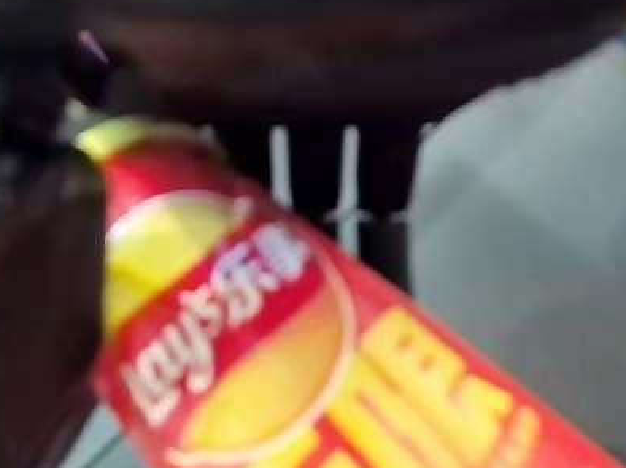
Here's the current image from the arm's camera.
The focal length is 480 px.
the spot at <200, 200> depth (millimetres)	79
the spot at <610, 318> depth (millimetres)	216
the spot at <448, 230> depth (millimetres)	243
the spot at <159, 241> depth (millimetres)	76
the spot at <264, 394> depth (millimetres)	68
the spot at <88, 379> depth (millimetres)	72
